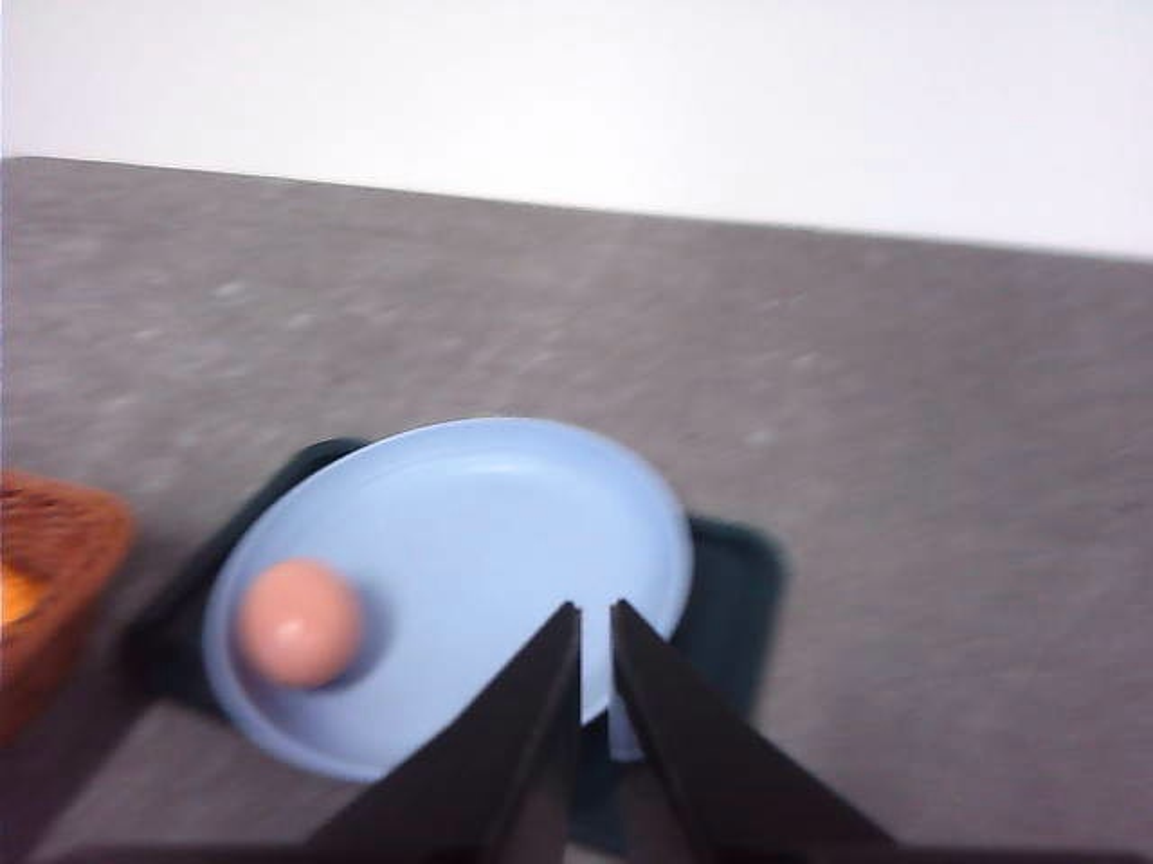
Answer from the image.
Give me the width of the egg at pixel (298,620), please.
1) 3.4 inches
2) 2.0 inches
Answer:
2
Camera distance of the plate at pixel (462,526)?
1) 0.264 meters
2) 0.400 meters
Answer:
2
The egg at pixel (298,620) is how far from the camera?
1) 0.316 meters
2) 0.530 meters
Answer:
1
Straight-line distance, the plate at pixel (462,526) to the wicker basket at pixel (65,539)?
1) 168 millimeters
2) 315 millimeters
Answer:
1
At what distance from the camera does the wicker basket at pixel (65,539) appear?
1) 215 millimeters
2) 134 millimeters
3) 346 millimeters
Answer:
3
